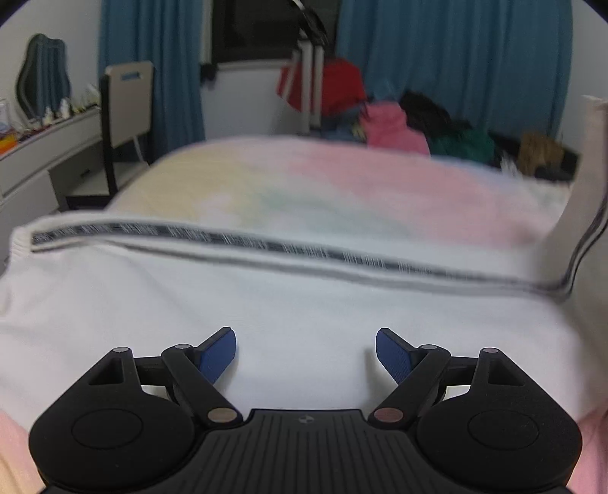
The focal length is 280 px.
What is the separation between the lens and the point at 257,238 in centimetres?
27.3

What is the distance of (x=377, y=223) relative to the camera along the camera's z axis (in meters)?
0.385

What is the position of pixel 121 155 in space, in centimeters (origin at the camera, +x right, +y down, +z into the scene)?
(-126.9, -76.7, 159.0)

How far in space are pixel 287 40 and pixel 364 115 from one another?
74.2cm

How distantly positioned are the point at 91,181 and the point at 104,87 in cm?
60.9

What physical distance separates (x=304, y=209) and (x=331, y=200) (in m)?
0.053

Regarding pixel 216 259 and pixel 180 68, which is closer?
pixel 216 259

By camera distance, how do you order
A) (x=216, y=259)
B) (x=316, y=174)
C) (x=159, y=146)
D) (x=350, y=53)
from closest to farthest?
(x=216, y=259) < (x=316, y=174) < (x=350, y=53) < (x=159, y=146)

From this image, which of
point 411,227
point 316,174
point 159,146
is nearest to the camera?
point 411,227

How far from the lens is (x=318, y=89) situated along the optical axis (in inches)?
44.24

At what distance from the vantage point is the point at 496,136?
132.5cm

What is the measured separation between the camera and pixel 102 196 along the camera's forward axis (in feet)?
3.561

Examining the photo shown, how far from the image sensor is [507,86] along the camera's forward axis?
3.788ft

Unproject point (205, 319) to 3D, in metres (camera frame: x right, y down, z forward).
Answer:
(-0.073, 0.040, 0.202)

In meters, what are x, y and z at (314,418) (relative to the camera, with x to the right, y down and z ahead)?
(0.002, 0.036, 0.061)

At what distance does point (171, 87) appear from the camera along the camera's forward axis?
4.577ft

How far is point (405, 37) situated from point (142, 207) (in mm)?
1592

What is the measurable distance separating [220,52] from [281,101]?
57.1 centimetres

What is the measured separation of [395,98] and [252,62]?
868mm

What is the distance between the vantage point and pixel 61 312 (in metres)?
0.181

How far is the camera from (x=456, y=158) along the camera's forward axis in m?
1.043

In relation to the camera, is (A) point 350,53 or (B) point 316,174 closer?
(B) point 316,174

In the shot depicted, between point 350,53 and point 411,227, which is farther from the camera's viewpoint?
point 350,53
